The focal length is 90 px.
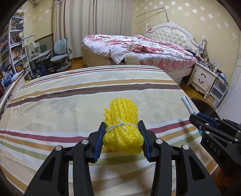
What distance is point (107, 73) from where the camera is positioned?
326 mm

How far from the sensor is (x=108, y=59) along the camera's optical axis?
74.0 cm

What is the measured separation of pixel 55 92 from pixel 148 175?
0.312 metres

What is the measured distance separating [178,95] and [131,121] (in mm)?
233

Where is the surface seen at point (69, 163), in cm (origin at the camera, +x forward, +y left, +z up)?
(10.6, 8.3, -9.9)

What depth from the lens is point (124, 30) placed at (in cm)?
242.1

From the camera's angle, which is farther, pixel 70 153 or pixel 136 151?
pixel 136 151

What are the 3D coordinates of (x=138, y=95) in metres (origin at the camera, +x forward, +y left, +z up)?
(0.236, -0.042, 0.015)

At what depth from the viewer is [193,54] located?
1267 mm

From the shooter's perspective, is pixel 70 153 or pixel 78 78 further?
pixel 78 78

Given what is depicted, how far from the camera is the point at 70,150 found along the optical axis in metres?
0.067

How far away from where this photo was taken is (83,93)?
0.234 meters

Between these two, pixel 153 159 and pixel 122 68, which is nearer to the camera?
pixel 153 159

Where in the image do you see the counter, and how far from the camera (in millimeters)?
[75, 98], 218 millimeters

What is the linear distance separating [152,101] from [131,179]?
0.178m

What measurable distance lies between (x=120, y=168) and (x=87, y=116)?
0.389ft

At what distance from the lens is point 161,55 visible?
751 mm

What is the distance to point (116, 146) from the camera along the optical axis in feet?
0.285
